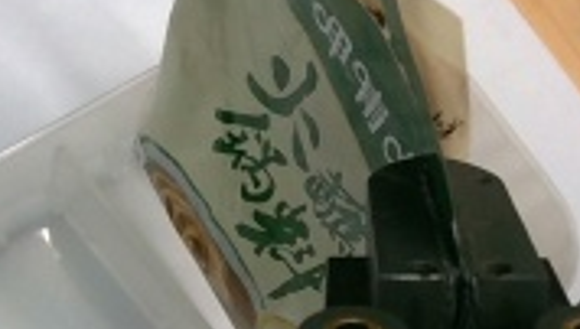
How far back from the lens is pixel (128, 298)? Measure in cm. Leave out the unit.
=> 27.0
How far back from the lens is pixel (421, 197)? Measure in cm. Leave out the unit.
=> 9.5
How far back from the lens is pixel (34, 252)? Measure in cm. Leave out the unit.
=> 26.5
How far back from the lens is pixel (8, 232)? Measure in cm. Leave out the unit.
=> 26.4
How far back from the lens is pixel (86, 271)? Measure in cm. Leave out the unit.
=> 26.8
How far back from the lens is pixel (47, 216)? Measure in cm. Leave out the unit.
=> 27.0
